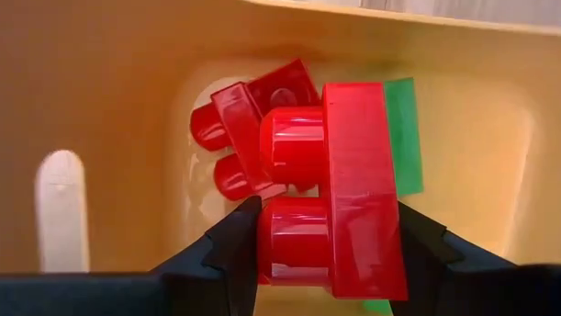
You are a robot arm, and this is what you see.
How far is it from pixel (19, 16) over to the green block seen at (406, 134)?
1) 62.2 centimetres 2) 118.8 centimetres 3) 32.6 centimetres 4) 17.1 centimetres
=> 4
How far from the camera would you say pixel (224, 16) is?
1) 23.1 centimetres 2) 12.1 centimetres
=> 2
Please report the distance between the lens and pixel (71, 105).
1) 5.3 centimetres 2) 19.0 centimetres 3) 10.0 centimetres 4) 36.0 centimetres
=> 3
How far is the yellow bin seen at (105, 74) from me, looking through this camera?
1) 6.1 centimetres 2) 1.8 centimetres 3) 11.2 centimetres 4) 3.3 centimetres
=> 3
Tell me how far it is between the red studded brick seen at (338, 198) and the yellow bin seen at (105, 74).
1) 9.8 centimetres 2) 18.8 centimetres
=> 1
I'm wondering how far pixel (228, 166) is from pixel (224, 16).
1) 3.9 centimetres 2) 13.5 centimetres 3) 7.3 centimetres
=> 3
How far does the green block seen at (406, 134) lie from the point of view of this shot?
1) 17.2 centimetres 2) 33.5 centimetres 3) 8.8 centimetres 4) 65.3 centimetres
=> 1
